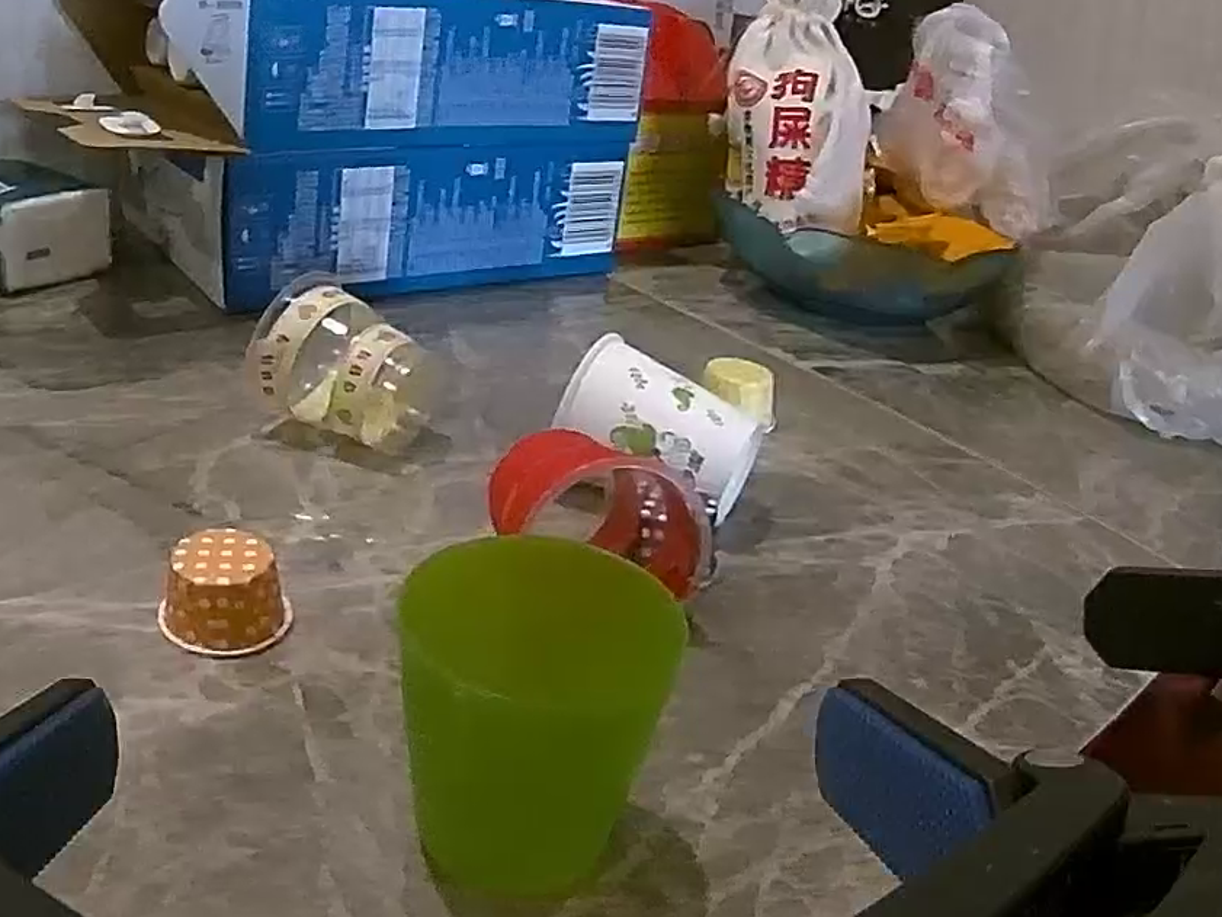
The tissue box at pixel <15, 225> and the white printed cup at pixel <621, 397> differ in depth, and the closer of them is the white printed cup.
